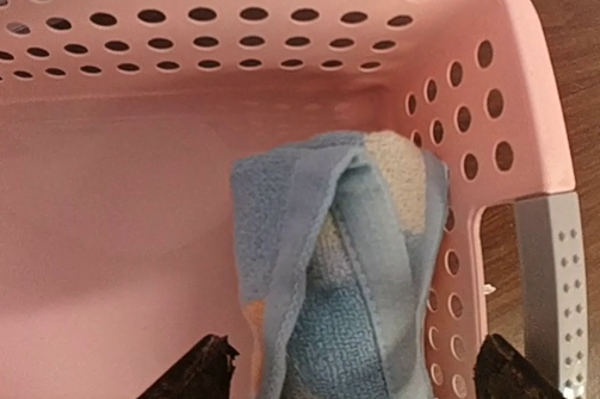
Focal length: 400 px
- How far left or right should I steer the arm to line up with the pink basket at (111, 153)?
- I need to move sideways to line up with the pink basket at (111, 153), and the move is 91 mm left.
- Tell me whether the jaws would still fall short of the pink basket at (111, 153) once pushed 23 mm along their axis.
- yes
- Estimate the vertical offset, in the gripper frame, from the end-effector axis to the pink basket at (111, 153).
- Looking through the wrist camera, the vertical separation between the gripper's forward line and the pink basket at (111, 153) is 31 mm up.
